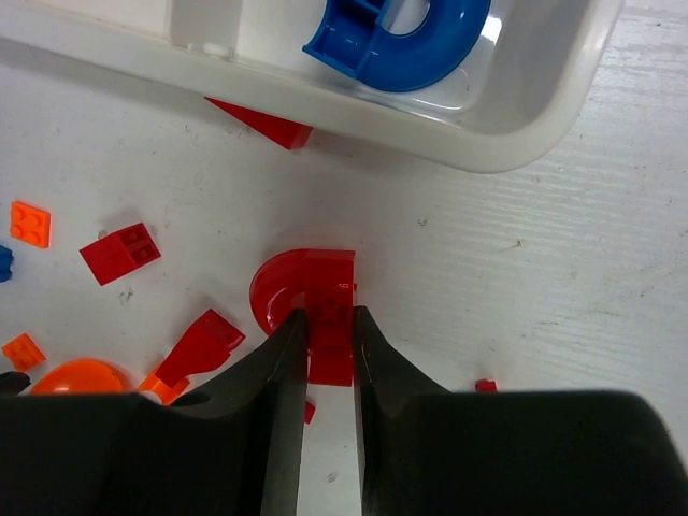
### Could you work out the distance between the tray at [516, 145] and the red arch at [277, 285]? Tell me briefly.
Estimated: 97 millimeters.

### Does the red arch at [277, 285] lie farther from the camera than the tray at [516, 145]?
yes

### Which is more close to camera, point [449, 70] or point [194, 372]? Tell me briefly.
Point [449, 70] is nearer the lens.

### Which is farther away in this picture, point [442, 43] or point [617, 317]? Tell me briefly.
The farther one is point [617, 317].

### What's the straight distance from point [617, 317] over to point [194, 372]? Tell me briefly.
My estimate is 158 millimeters.

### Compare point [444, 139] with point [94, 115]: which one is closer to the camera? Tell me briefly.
That would be point [444, 139].

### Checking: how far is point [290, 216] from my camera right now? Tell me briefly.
Depth: 156 millimeters.

